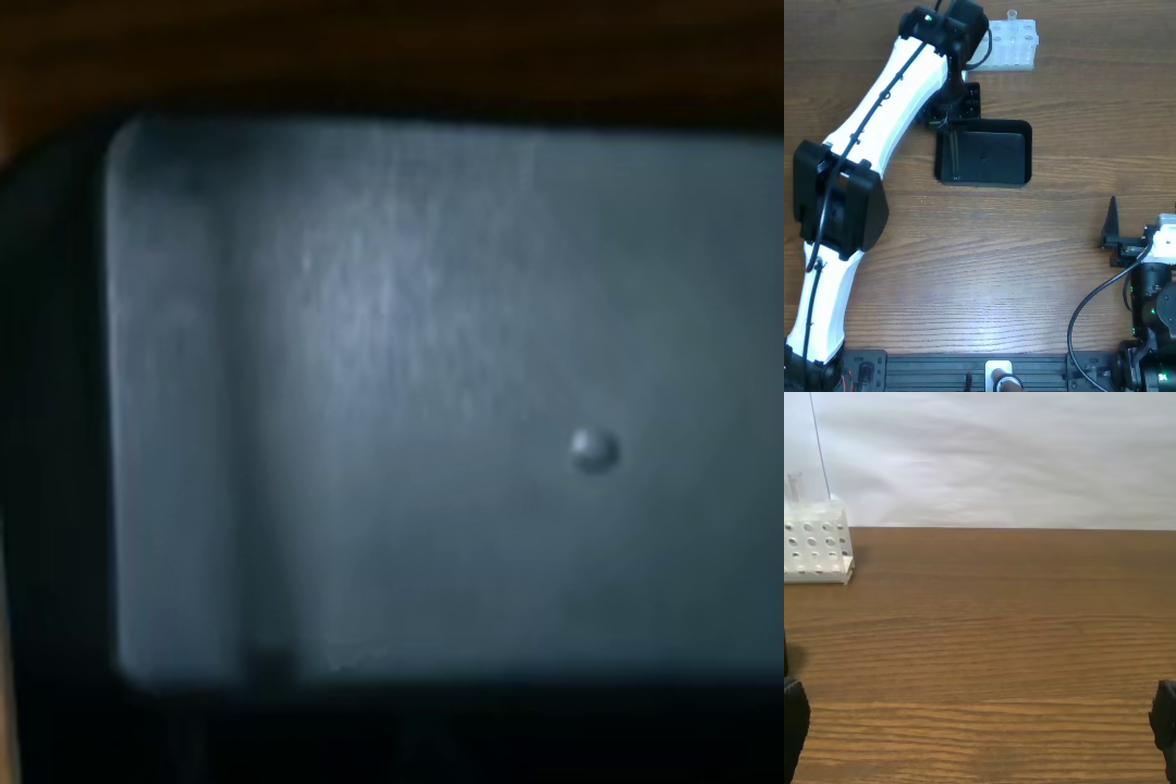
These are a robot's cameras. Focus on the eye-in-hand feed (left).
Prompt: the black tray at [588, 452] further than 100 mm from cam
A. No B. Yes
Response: B.

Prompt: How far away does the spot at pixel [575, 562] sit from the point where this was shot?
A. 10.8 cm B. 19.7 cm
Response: B.

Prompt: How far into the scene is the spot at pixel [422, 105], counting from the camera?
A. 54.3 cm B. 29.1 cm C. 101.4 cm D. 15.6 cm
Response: D.

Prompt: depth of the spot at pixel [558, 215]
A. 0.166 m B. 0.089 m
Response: A.

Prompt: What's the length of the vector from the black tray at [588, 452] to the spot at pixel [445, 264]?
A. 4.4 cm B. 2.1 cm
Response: A.

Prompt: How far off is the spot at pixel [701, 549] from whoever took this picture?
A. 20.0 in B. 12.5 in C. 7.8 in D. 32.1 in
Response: C.

